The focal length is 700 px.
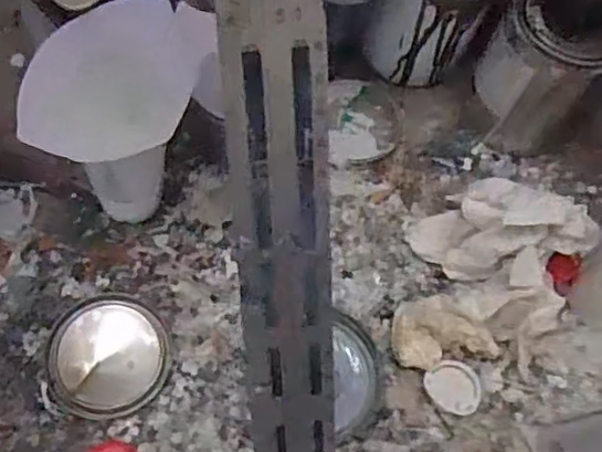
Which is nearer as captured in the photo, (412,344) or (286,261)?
(286,261)

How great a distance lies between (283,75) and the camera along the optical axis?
20.5 centimetres

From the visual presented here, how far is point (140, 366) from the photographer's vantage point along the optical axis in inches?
21.63

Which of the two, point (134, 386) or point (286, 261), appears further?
point (134, 386)

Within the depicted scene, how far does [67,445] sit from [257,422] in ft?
1.063

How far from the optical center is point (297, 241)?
23.0 centimetres

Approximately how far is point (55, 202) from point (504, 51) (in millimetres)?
417

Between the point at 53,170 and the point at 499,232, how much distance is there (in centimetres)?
40.3

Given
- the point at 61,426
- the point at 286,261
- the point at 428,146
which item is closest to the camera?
the point at 286,261

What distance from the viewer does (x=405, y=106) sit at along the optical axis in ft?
2.310

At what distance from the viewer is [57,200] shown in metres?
0.612

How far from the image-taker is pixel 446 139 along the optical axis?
0.697 metres

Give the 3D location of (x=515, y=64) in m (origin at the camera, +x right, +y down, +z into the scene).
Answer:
(0.181, -0.139, 0.613)

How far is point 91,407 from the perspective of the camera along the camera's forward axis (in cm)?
53.5

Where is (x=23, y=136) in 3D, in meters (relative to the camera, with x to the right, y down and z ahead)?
(-0.188, -0.061, 0.455)

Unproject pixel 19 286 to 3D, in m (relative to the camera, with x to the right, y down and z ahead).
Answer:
(-0.239, 0.051, 0.570)

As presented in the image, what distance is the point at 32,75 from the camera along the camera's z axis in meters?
0.468

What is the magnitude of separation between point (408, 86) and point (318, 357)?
1.646 feet

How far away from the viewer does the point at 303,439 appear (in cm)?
26.9

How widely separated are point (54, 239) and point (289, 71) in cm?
45.4

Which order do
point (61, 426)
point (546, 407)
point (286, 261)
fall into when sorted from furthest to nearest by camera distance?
point (546, 407)
point (61, 426)
point (286, 261)

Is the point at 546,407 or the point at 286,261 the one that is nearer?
the point at 286,261

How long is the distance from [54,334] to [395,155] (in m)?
0.351
